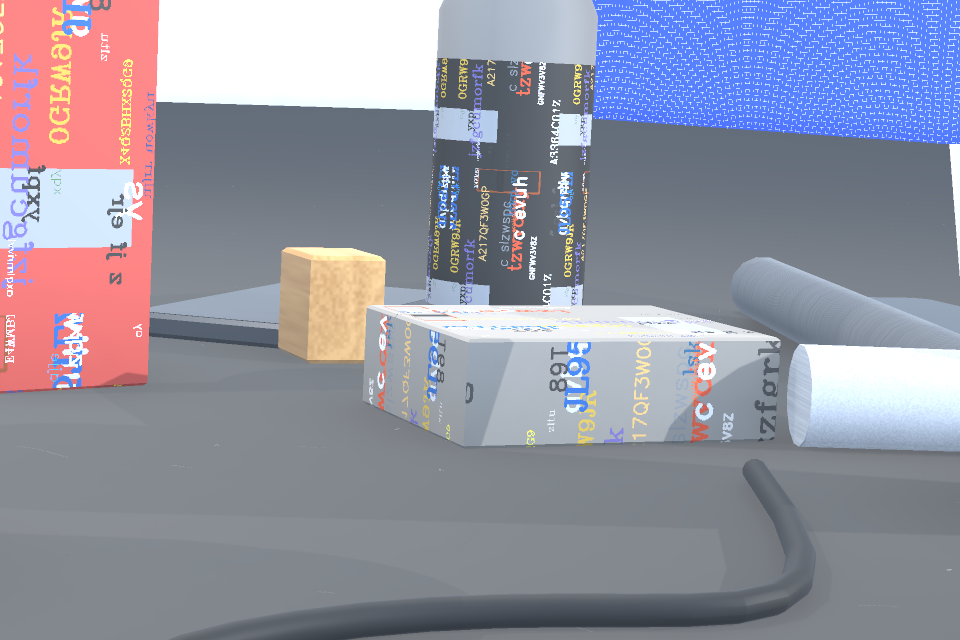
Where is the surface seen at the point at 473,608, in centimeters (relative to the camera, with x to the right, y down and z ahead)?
(-0.1, 4.9, 37.3)

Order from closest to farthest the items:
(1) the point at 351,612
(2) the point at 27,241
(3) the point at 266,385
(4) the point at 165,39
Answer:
(1) the point at 351,612 < (2) the point at 27,241 < (3) the point at 266,385 < (4) the point at 165,39

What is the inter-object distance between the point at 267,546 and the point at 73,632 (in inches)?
2.95

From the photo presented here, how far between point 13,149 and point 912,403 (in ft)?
0.813

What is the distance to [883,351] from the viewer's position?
578mm

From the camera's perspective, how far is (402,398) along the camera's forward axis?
0.590 meters

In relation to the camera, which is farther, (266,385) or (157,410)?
(266,385)

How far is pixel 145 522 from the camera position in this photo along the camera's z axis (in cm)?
44.8

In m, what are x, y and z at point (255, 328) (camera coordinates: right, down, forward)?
(-0.073, 0.003, 0.725)

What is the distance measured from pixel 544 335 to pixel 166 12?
3704mm

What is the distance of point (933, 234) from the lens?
144.9 centimetres

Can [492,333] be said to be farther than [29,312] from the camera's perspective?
No

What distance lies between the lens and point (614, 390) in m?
0.566

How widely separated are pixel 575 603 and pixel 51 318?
27.3cm

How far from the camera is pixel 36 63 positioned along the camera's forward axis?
0.598 metres

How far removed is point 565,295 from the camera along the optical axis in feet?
2.411

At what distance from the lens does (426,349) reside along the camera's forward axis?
0.574 m
